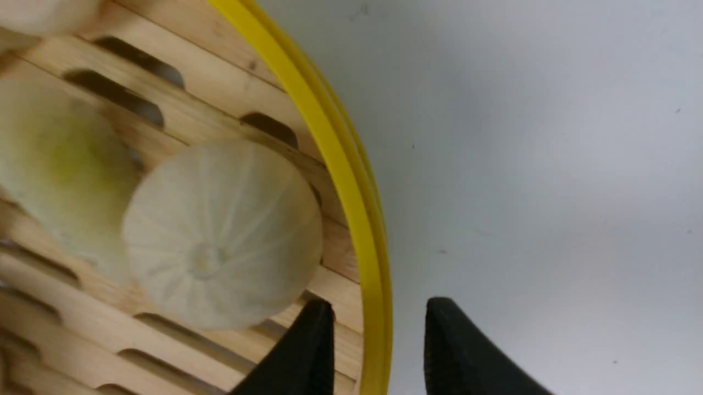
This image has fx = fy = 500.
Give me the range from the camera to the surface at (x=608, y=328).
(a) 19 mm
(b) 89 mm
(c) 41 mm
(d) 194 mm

d

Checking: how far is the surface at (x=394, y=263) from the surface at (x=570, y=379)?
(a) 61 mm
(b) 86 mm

b

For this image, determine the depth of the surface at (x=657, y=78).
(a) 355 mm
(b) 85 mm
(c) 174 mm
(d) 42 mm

c

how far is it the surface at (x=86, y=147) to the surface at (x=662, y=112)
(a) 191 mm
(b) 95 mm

a

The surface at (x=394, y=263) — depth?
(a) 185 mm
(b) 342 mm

a

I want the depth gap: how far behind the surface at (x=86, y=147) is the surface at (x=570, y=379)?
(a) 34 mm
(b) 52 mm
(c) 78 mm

b

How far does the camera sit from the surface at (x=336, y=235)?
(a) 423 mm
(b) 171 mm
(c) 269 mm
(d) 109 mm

b

